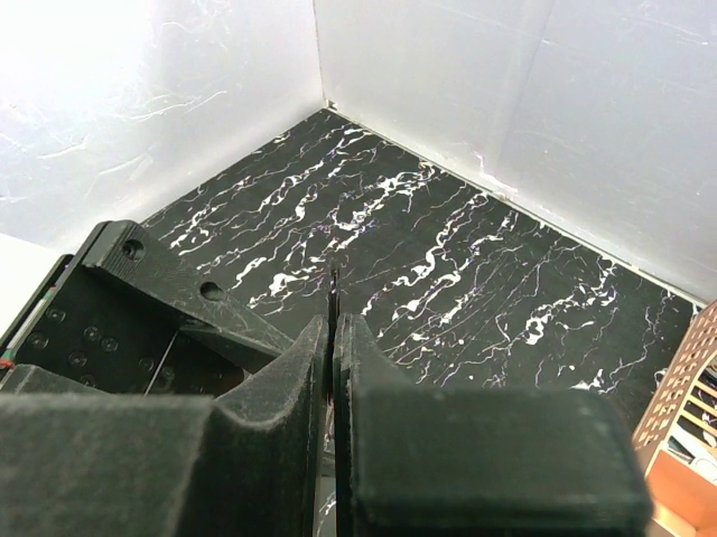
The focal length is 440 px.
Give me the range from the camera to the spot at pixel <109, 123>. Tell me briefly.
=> Around 614 mm.
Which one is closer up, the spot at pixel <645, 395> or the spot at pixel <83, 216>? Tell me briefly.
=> Should be the spot at pixel <645, 395>.
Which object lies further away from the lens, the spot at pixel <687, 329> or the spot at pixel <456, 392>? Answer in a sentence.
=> The spot at pixel <687, 329> sits farther back.
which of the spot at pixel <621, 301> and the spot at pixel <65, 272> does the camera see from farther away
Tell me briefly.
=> Farther: the spot at pixel <621, 301>
